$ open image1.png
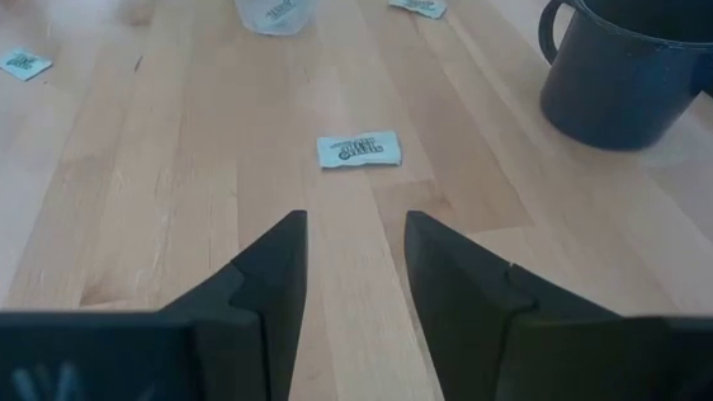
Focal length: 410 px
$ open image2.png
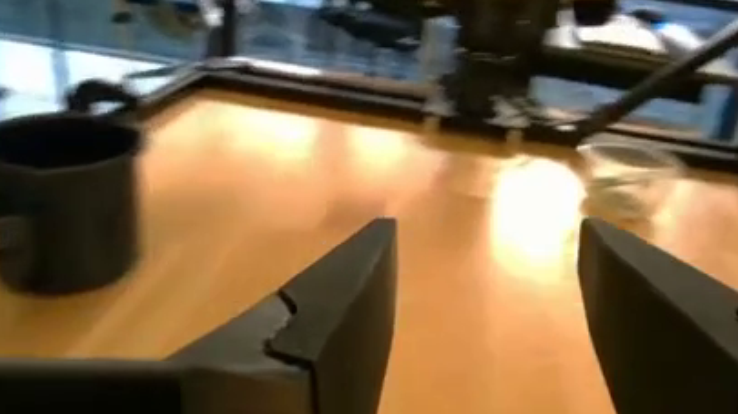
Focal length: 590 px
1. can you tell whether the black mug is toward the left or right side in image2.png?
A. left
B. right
A
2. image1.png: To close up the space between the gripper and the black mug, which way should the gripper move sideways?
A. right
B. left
A
